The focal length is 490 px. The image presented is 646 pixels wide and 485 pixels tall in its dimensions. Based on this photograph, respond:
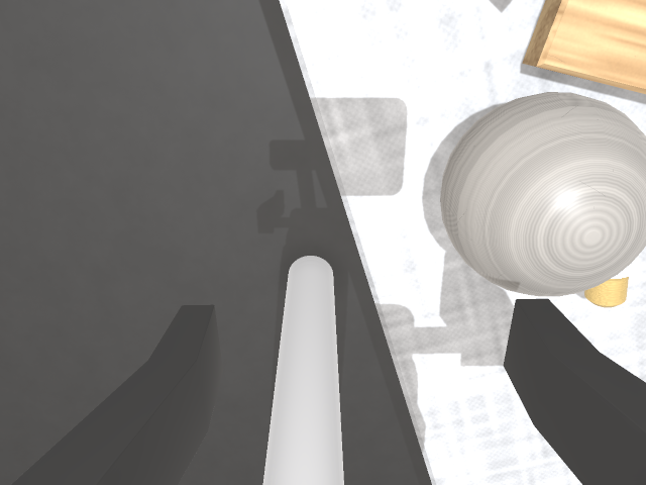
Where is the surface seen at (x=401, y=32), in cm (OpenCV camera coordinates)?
(2.4, -6.3, 14.9)

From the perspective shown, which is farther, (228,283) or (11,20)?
(228,283)

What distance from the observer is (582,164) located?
0.11 m

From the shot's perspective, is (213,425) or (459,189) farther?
(213,425)

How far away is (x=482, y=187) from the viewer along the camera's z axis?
124 millimetres

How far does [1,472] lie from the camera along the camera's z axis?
1215 mm

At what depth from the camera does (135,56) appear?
81.6cm

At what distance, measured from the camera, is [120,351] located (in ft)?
3.50

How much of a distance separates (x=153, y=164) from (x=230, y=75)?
8.43 inches

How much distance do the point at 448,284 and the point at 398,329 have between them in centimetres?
2.7

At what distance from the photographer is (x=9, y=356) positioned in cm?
106.9

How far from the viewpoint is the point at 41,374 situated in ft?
3.58

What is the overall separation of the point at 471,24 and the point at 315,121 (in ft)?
2.40

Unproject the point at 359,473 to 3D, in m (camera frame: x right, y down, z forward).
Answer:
(0.091, 0.571, 1.224)

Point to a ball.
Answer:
(547,194)

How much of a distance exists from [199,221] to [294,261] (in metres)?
0.20

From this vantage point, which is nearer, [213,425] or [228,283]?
[228,283]

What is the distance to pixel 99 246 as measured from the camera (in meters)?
0.96
